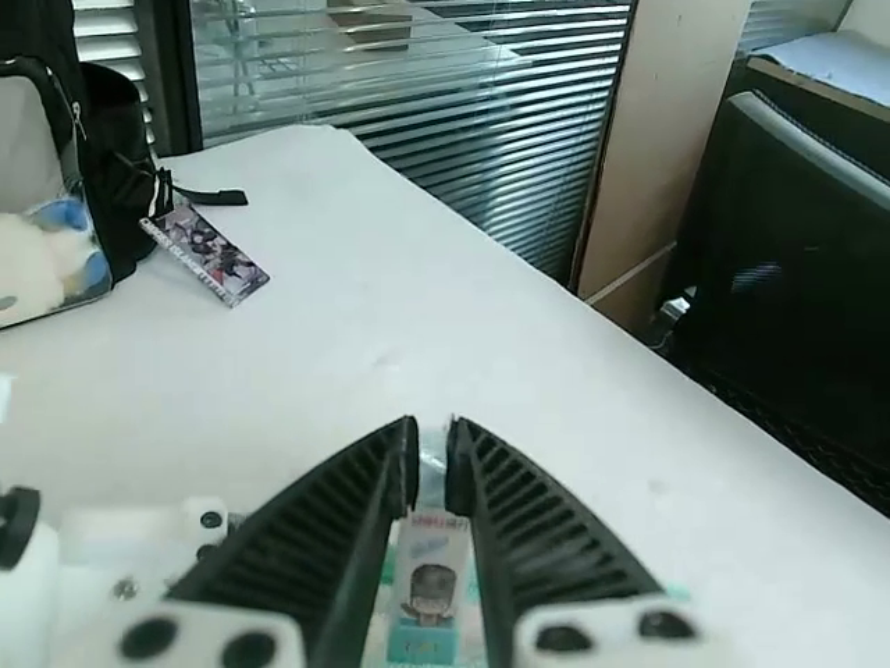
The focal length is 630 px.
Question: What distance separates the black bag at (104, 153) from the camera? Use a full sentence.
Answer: The black bag at (104, 153) appears at a camera distance of 45.3 cm.

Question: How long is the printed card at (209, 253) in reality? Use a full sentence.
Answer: The real-world length of the printed card at (209, 253) comes to approximately 9.4 cm.

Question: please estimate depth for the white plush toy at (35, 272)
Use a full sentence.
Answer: From where the picture was taken, the white plush toy at (35, 272) is about 42.9 cm away.

